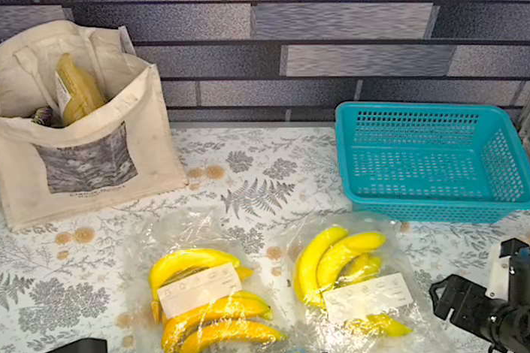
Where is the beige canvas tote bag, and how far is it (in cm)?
(125, 149), 98.4 cm
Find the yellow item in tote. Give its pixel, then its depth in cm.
(87, 96), 95.2 cm
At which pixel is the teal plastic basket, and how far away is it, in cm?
(401, 161), 117.3 cm
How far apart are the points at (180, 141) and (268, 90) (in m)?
0.226
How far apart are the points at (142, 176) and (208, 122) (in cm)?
28.7
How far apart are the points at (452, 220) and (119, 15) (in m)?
0.758
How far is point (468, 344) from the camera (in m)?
0.914
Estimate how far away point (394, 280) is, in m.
0.900
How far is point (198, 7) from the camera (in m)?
1.048
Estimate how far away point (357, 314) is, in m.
0.886
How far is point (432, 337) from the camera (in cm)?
91.6
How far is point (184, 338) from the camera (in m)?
0.880
